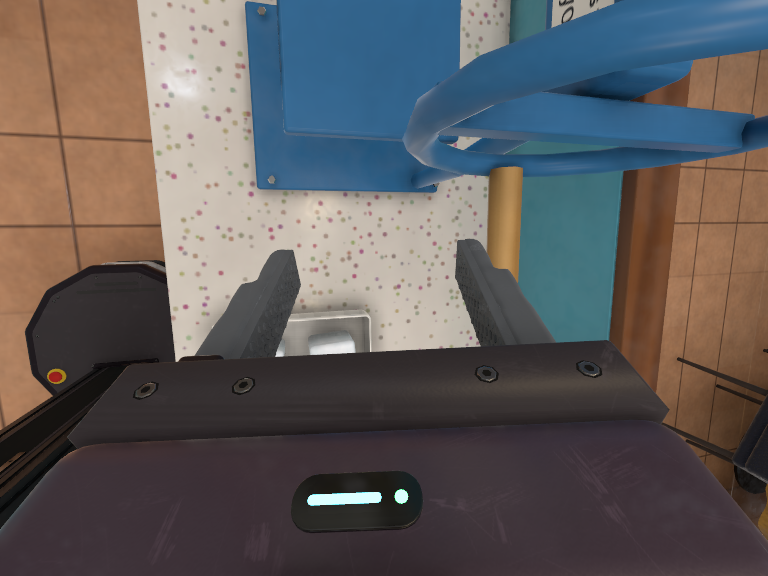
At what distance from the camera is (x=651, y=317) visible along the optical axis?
0.462 m

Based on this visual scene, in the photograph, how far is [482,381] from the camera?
6.9cm

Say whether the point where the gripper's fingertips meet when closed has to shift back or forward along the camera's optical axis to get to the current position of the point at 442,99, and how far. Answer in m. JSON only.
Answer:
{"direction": "back", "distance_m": 0.025}

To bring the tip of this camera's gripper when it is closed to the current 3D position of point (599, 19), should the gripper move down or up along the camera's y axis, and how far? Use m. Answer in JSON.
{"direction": "up", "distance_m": 0.063}

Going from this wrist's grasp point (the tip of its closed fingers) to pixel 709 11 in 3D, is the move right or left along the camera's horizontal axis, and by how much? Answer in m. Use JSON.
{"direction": "right", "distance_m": 0.085}

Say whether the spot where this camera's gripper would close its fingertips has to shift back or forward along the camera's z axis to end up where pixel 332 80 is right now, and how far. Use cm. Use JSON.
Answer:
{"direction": "forward", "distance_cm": 23.4}

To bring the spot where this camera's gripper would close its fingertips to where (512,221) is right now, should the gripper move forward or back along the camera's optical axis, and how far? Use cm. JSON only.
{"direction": "forward", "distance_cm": 10.2}

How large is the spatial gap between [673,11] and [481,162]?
6.93 inches

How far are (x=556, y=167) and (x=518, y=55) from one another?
7.48 inches

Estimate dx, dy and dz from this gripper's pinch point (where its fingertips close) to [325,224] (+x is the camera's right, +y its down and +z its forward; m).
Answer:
(-0.101, -0.101, 0.450)

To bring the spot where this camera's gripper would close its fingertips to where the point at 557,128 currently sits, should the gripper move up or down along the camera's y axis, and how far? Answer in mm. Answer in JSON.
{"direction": "up", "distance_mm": 67}

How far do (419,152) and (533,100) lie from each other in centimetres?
6.1

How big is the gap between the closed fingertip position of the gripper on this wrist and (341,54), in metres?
0.350

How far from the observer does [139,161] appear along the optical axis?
124.6 cm

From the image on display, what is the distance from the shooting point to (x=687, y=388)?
2123 mm

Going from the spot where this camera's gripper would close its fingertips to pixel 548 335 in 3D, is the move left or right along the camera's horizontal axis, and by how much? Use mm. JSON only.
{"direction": "right", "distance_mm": 51}

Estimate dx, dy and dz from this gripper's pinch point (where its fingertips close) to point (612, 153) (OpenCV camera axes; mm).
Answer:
(175, -89, 94)

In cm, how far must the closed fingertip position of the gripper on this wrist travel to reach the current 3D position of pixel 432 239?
52.0

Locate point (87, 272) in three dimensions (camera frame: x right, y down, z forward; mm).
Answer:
(-891, -47, 1034)

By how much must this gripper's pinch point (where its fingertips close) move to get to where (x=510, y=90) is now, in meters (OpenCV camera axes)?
(0.047, -0.056, -0.046)
